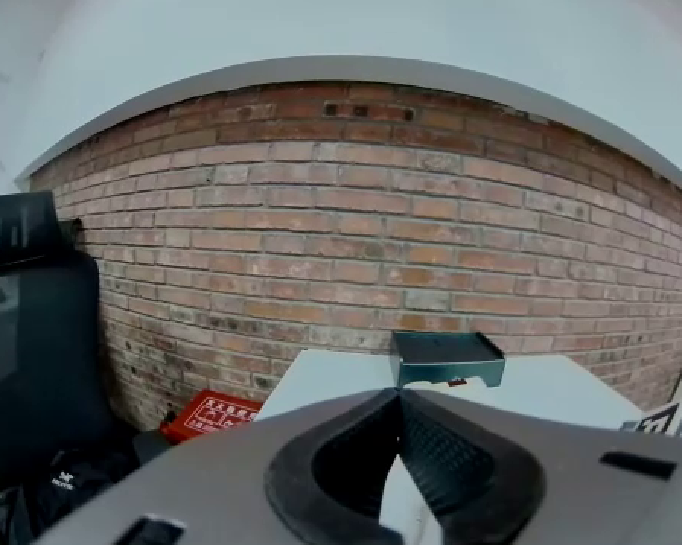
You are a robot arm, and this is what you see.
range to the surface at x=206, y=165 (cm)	61.8
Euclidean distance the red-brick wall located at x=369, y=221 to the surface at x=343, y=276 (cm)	15.1
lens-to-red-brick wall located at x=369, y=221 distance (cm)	55.1
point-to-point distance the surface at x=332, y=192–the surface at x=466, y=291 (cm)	42.4
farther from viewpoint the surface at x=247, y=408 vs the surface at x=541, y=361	surface at x=247, y=408
